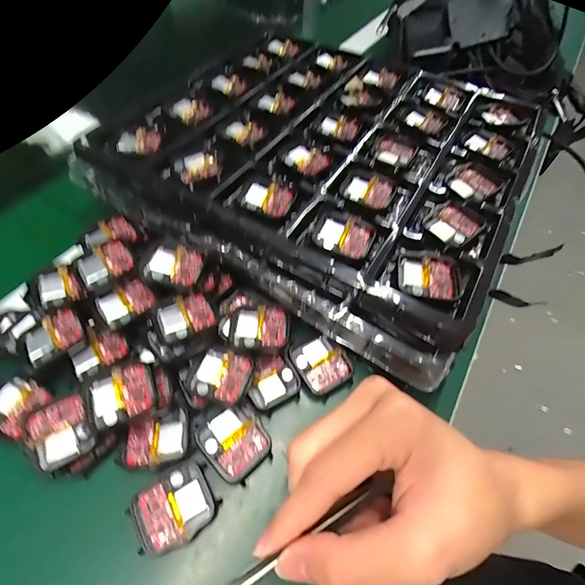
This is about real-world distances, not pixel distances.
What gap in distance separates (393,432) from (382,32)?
2.114 ft

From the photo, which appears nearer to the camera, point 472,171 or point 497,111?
point 472,171

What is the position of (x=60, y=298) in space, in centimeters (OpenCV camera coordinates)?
(-17.0, 0.4, 26.3)

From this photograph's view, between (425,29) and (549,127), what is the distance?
9.31 inches

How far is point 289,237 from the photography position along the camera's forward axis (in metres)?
0.25

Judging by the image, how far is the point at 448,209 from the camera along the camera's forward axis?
0.920 ft

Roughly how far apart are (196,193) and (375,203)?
0.14 m

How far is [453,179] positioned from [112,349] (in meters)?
0.30

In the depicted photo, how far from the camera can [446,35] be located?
0.50 meters

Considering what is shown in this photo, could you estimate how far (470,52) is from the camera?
46.1 cm

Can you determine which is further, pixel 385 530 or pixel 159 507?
pixel 159 507

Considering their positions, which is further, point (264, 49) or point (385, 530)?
point (264, 49)

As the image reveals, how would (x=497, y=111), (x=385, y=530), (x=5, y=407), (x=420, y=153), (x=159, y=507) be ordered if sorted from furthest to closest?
(x=497, y=111) > (x=420, y=153) > (x=5, y=407) > (x=159, y=507) > (x=385, y=530)

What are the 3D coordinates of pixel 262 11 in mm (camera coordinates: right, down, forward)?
(-101, -935, 1189)

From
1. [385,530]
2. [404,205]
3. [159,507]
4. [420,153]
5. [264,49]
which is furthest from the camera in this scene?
[264,49]

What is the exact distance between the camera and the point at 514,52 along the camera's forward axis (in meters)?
0.51

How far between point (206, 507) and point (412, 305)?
0.568 ft

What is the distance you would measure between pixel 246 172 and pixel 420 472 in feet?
0.78

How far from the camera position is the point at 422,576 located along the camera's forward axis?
15.0 centimetres

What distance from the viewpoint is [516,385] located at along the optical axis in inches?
42.42

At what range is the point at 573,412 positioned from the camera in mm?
1023

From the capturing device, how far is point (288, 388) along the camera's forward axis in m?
0.25

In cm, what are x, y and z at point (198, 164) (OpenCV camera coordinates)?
(-7.7, -10.5, 29.4)
